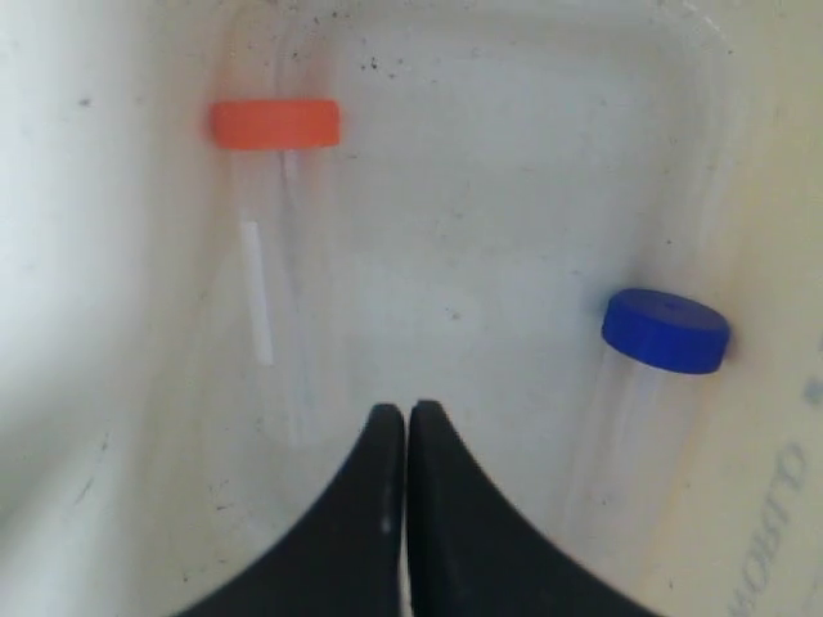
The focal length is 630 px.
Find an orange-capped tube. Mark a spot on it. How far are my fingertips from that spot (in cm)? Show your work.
Where the fingertips would meet: pixel (406, 449), depth ≈ 12.0 cm
Orange-capped tube: pixel (275, 126), depth ≈ 17.0 cm
Forward = object depth − fingertip depth = 17.0 − 12.0 = 5.0 cm
Right of the fingertips ≈ -3.5 cm
Down from the fingertips ≈ -7.3 cm
Straight-line distance = √(forward² + right² + down²) = √(5.0² + (-3.5)² + (-7.3)²) = 9.5 cm
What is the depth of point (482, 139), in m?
0.196
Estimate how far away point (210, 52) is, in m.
0.177
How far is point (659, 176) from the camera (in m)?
0.195
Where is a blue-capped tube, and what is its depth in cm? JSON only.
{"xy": [664, 329], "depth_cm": 17.9}
